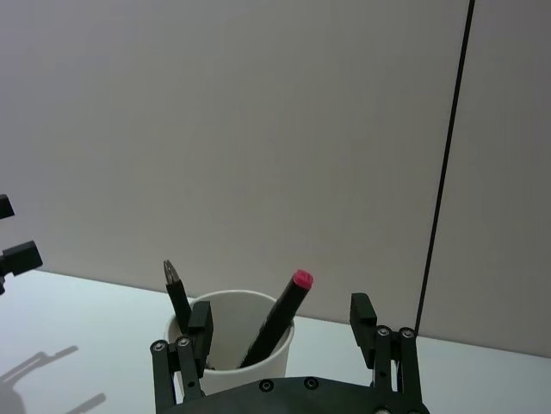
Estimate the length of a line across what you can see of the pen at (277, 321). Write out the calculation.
Actual size ~ 1.6 cm
Edges: (268, 316), (287, 327)
Apparent size = sqrt((287 - 268)**2 + (327 - 316)**2) = 22 px
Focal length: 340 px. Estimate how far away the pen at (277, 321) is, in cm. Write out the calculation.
Distance from the camera = focal length * actual size / apparent size = 340 * 1.6 / 22 = 24.7 cm
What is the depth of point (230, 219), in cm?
40.8
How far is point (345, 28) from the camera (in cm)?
30.6
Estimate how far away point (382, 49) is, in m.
0.303
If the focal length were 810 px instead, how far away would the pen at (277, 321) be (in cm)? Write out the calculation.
Distance from the camera = focal length * actual size / apparent size = 810 * 1.6 / 22 = 58.9 cm
